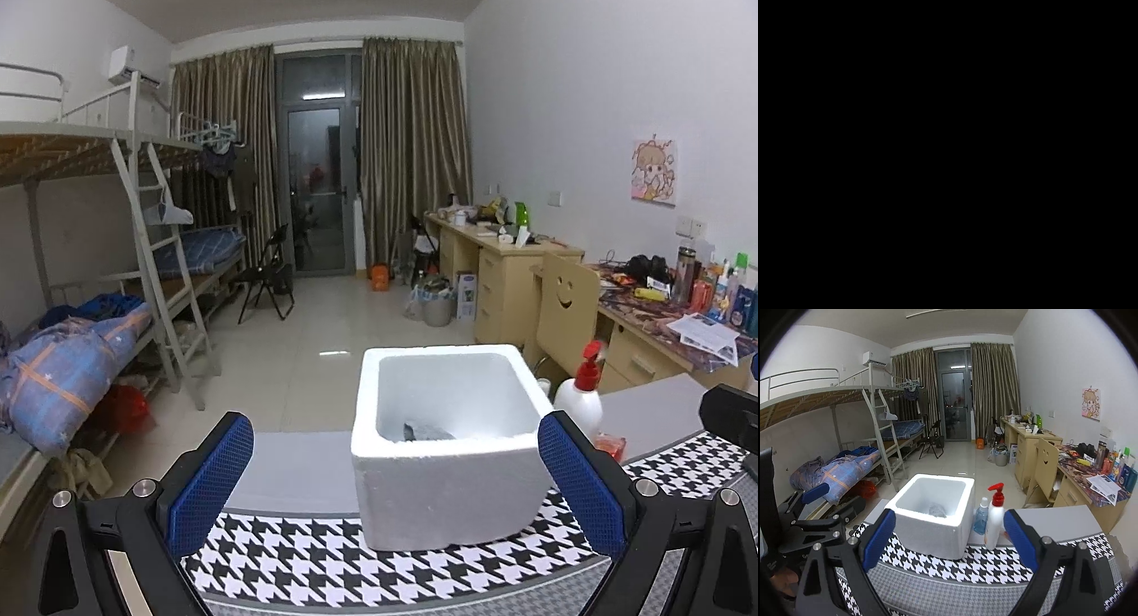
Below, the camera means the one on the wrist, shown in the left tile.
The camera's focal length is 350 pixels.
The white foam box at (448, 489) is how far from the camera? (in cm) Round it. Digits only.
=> 25
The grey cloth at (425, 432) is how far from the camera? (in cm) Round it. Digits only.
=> 41
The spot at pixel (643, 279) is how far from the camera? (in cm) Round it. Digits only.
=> 109
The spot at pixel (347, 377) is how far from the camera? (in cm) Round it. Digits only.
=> 201
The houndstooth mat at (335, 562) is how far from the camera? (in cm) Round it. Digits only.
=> 29
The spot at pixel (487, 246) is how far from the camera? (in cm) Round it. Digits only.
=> 193
